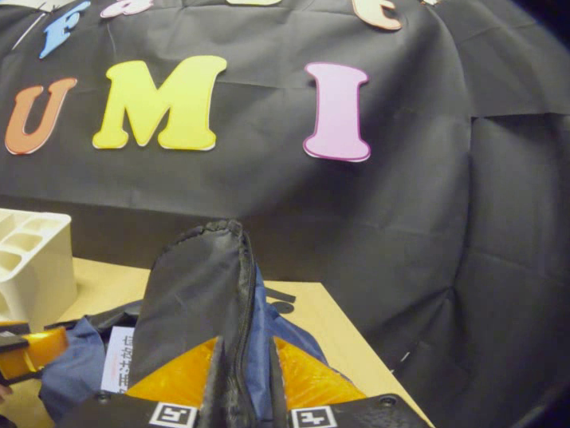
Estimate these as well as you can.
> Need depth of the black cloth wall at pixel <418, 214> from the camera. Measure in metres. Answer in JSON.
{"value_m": 0.636}
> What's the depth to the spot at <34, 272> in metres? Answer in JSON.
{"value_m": 0.245}
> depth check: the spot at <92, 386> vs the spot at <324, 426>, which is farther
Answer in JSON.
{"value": "spot at <92, 386>"}
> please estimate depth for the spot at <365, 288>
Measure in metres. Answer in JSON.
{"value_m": 0.677}
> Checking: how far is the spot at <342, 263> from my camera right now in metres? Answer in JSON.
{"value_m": 0.668}
